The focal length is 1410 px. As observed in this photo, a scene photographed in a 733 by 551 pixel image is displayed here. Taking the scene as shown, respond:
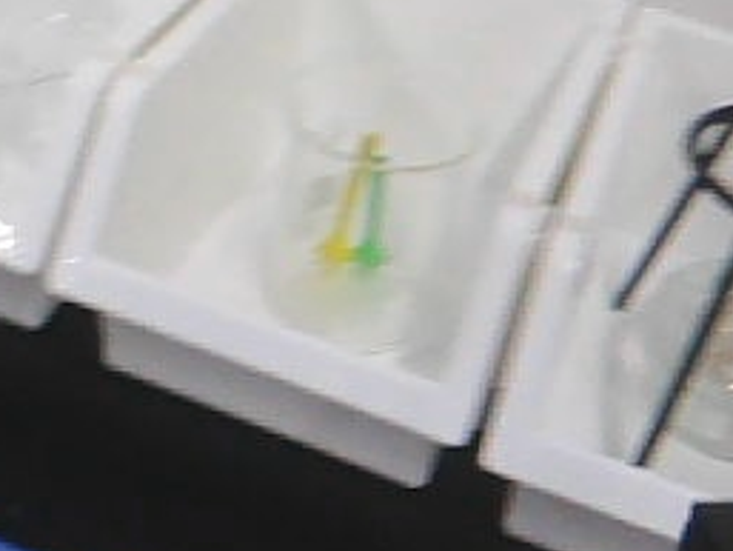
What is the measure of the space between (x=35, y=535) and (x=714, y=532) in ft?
1.359

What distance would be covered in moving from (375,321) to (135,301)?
0.412 feet

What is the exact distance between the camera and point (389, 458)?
0.500 meters

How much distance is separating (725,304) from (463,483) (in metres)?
0.127

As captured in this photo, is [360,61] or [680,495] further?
[360,61]

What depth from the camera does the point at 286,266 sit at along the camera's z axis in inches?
22.55

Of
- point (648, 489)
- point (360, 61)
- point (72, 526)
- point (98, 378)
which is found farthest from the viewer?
point (360, 61)

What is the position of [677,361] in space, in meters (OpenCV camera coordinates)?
(0.107, 0.030, 0.494)

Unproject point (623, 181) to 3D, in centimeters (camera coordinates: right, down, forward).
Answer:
(10.2, -3.8, 56.5)

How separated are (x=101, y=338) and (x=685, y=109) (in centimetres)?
26.8

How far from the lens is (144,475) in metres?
0.519

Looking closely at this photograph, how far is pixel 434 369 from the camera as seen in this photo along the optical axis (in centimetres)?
54.7

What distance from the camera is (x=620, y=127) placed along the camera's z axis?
552 millimetres

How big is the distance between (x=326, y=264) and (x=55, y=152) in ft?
0.379

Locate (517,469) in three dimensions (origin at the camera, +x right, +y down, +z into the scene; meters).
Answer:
(0.049, 0.063, 0.461)

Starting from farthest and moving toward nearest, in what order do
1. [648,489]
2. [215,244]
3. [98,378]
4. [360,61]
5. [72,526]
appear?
[360,61] → [215,244] → [98,378] → [72,526] → [648,489]

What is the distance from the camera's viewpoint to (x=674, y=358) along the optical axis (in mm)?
499

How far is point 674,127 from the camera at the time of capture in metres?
0.607

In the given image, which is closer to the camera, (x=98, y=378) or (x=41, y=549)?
(x=41, y=549)

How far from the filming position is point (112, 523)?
0.501 meters

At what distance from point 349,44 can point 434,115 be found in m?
0.051

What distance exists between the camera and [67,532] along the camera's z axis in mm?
494
